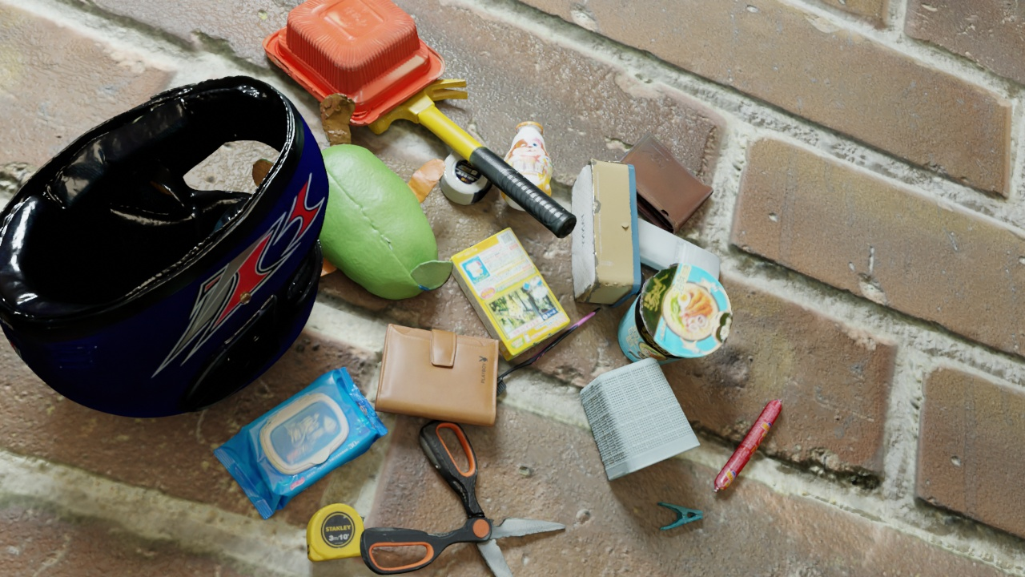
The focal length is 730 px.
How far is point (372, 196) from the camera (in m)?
0.793
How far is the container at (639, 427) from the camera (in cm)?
83.8
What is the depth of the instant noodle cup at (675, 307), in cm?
86.6
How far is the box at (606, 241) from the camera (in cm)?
90.3
